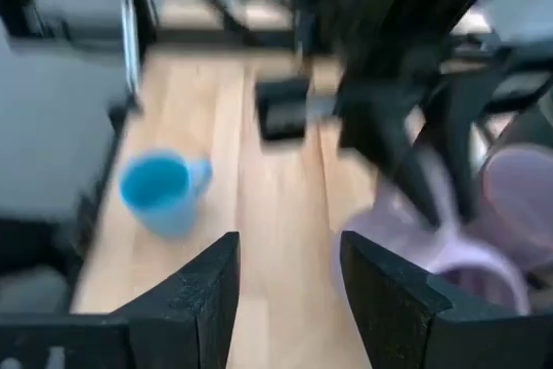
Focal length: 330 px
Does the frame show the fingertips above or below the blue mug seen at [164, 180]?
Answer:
The fingertips appear below the blue mug seen at [164, 180] in the frame.
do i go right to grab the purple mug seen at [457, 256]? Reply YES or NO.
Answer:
YES
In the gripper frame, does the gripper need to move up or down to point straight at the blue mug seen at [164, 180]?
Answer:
Go down.
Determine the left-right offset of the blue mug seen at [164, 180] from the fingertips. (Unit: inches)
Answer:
I'd say 5.8 inches left.
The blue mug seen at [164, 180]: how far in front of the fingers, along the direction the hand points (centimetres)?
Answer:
Approx. 33.8 centimetres.
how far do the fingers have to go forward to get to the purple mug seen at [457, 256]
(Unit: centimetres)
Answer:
5.6 centimetres.
